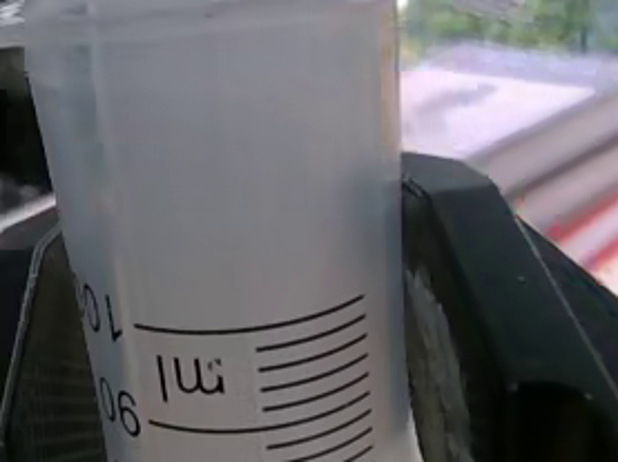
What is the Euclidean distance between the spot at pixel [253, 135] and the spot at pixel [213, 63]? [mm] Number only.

7

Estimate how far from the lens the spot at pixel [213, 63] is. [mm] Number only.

76

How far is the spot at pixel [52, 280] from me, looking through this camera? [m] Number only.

0.086

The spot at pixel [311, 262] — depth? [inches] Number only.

3.3

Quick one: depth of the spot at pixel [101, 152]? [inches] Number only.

3.1

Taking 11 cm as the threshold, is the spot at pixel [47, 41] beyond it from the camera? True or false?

False.

